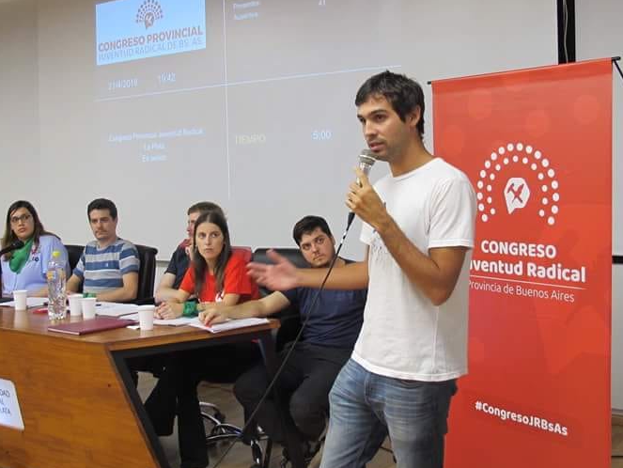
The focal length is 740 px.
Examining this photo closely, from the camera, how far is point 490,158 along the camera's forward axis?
2.54m

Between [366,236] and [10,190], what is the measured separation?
17.3 feet

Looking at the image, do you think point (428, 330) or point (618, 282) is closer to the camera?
point (428, 330)

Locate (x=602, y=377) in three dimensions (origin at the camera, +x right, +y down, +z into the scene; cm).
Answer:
(90, 44, 228)

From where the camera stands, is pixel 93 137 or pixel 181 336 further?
pixel 93 137

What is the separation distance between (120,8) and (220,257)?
8.83ft

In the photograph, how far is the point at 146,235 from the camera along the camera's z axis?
510cm

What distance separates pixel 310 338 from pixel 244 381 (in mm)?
336

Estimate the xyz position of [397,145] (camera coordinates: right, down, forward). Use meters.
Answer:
(0.20, -0.21, 1.70)

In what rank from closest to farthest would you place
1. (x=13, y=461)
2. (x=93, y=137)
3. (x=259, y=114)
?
(x=13, y=461), (x=259, y=114), (x=93, y=137)

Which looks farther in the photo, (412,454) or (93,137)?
(93,137)

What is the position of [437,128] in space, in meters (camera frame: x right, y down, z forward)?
(0.46, -0.39, 2.71)

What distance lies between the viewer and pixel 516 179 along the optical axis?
2.48 meters

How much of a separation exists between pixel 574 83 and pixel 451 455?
1374mm

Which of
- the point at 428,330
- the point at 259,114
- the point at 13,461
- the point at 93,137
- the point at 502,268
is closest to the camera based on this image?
the point at 428,330

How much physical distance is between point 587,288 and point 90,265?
8.60 ft

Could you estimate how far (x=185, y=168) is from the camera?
484 cm

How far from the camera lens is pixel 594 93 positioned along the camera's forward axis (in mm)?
2276

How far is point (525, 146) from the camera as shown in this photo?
2.45 meters

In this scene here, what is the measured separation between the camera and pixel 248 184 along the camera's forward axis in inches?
179

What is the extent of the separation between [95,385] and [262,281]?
0.99 m

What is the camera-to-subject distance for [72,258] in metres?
4.34

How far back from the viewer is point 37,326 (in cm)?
278
